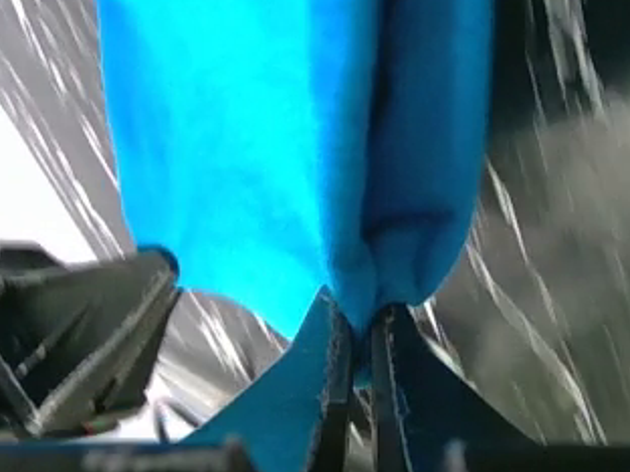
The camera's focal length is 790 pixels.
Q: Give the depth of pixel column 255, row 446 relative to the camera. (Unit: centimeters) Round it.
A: The camera is 8 centimeters from pixel column 255, row 446.
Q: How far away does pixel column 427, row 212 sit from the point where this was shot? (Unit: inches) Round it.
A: The camera is 6 inches from pixel column 427, row 212.
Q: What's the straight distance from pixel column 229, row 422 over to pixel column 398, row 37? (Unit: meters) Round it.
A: Around 0.10 meters, point to point.
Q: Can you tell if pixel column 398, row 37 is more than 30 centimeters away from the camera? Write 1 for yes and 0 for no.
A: 0
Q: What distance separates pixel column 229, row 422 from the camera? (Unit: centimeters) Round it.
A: Pixel column 229, row 422 sits about 9 centimeters away.
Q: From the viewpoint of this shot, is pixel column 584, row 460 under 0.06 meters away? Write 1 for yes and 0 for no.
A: 1
